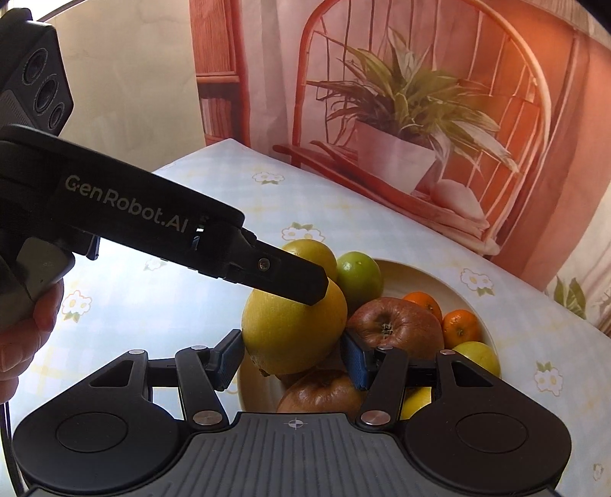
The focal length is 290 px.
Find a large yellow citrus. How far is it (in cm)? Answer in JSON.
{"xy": [287, 337], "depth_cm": 11.9}
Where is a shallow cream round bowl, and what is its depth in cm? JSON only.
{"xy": [259, 394], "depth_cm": 17.6}
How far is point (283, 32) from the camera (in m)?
0.368
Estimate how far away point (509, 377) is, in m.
0.184
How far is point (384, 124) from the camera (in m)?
0.375
